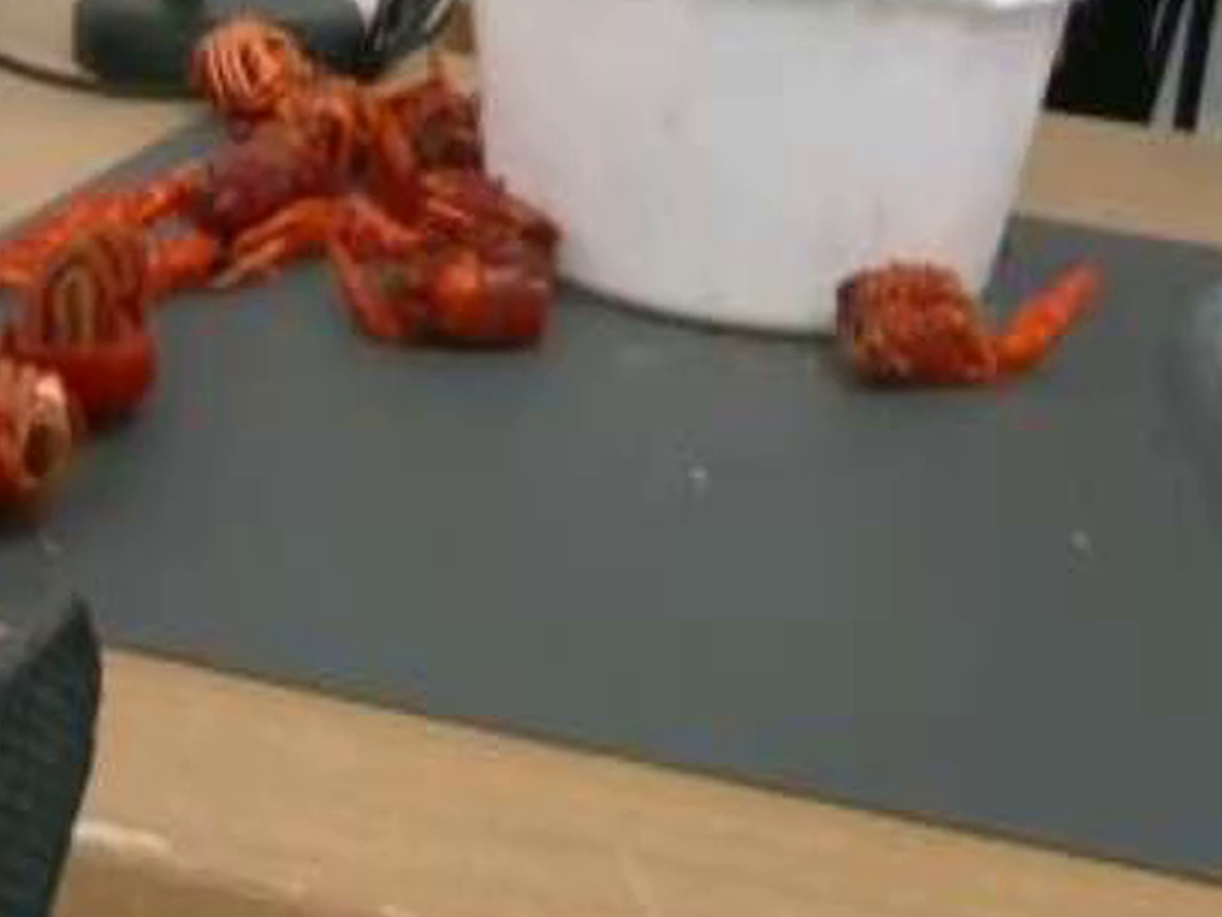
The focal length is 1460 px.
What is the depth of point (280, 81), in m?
0.61
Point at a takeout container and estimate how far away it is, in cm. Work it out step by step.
Pixel: (763, 93)
Opposite edges: (482, 63), (1028, 146)
Span in pixels = sqrt((1028 - 482)^2 + (146 - 63)^2) = 552 px
Physical span ≈ 18.0 cm
Depth = focal length * physical span / span in pixels = 1460 * 18.0 / 552 = 47.6 cm
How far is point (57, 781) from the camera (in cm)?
11.2
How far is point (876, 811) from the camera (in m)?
0.27
